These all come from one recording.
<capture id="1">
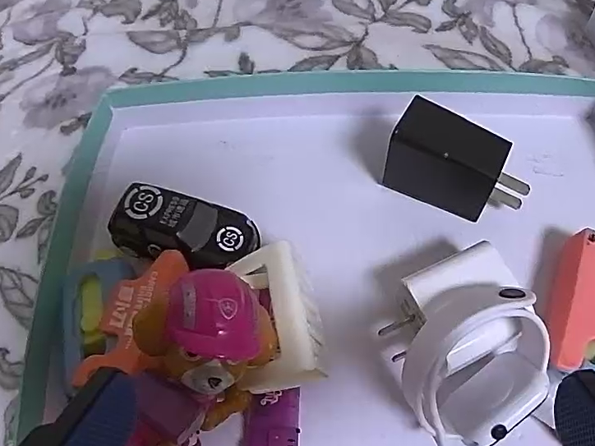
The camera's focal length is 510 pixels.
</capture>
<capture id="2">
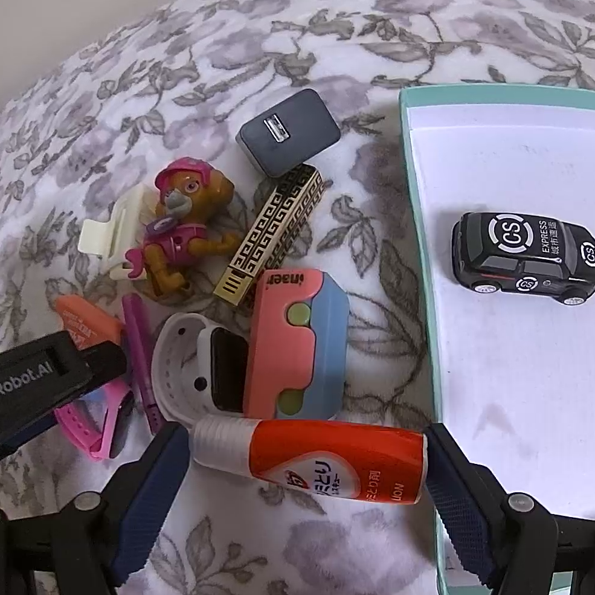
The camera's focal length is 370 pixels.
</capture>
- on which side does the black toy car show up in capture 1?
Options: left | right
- left
